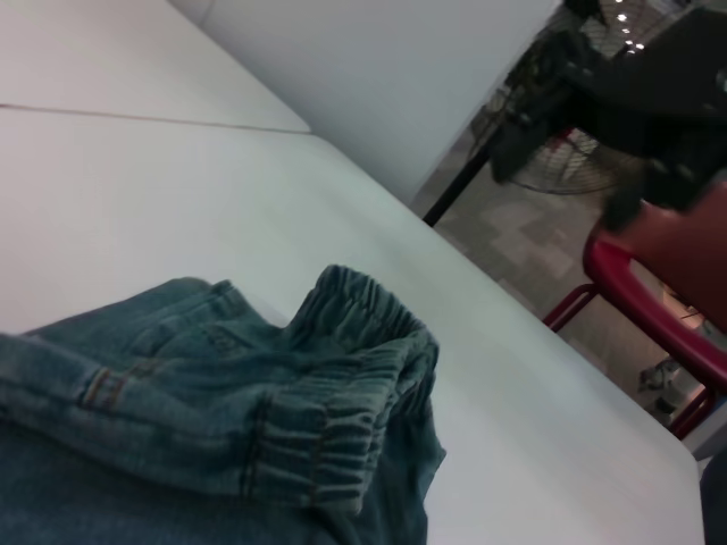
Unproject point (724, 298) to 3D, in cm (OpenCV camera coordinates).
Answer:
(87.6, 5.3, 166.3)

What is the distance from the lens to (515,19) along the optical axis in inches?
34.60

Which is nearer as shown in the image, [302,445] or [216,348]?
[302,445]

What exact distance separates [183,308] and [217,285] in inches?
1.68

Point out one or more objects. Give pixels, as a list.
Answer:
- red chair [670,284]
- waistband [352,341]

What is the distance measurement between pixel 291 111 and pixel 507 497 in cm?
60.0

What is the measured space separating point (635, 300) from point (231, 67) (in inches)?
40.56

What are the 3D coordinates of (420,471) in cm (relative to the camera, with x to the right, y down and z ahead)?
(3.5, 10.6, 37.4)

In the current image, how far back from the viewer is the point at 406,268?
693 millimetres

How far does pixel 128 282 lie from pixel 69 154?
0.130 m

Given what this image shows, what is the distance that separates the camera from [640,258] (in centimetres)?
168.7

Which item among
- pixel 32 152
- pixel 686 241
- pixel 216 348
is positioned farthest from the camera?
pixel 686 241

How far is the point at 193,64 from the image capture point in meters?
0.813

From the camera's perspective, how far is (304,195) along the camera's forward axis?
2.258 feet

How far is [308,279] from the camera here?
0.540 metres

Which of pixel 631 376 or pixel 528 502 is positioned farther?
pixel 631 376

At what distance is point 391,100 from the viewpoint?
942 millimetres

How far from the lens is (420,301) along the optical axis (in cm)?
64.6
